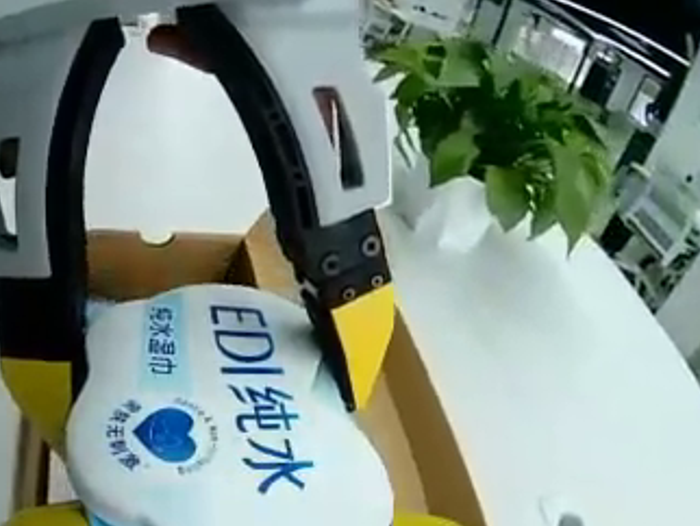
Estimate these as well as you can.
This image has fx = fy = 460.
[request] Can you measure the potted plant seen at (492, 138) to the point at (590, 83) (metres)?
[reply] The distance is about 6.105 m.
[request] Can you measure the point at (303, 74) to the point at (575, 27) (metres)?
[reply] The distance is about 6.626 m.
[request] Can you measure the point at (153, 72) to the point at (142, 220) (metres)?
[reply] The distance is about 0.616 m.
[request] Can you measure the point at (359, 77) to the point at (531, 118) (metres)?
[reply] The distance is about 0.507 m.
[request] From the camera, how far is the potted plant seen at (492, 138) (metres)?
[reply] Close to 0.548 m.
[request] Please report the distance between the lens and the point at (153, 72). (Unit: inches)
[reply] I'd say 36.5 in.
